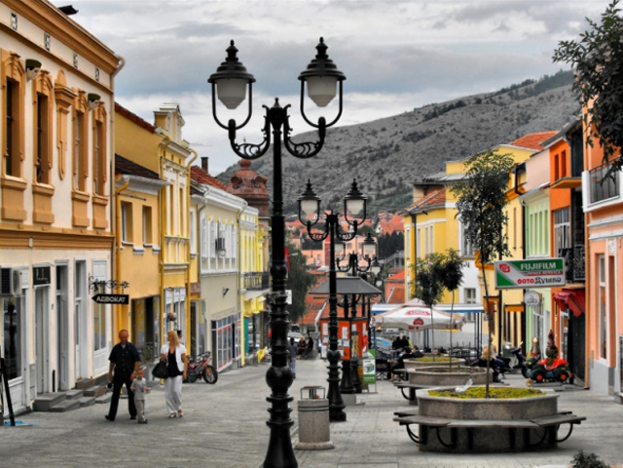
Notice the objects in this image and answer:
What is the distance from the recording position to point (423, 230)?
242 ft

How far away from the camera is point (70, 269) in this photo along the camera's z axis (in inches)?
928

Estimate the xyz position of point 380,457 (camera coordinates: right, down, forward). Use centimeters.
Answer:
(85, 278, 1478)

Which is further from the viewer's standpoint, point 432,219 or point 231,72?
point 432,219

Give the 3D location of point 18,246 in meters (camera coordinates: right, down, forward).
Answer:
(-4.93, 0.20, 19.95)

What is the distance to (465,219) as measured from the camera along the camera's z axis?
132 ft

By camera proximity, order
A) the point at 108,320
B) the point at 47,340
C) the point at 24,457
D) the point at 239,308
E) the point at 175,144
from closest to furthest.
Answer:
the point at 24,457
the point at 47,340
the point at 108,320
the point at 175,144
the point at 239,308

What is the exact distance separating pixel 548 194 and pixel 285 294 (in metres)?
28.4

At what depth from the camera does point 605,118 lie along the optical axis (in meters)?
12.2

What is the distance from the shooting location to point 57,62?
75.0 feet

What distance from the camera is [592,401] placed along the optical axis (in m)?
24.7

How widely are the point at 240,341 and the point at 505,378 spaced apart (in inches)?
785

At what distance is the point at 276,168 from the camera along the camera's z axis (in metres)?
11.9

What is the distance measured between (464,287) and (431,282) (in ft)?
40.6

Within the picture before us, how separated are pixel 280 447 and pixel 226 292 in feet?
116

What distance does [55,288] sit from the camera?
74.6 ft

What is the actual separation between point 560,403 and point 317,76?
14.0 m

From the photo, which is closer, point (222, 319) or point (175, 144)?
point (175, 144)

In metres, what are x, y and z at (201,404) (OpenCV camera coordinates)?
(-2.23, 3.46, 24.20)

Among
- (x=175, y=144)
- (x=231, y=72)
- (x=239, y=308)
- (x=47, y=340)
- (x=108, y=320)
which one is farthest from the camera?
(x=239, y=308)

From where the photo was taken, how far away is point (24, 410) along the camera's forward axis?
20.2 meters

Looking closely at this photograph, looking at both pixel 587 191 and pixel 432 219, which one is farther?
pixel 432 219

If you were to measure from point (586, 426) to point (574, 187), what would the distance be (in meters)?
14.8
